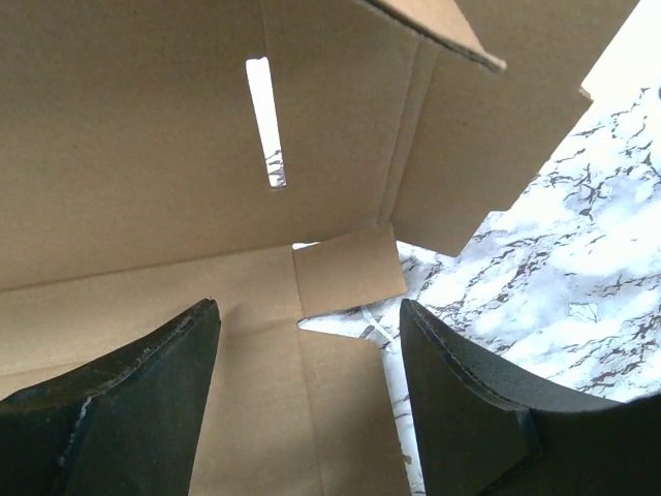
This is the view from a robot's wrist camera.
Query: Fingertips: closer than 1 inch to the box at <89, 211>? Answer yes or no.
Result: no
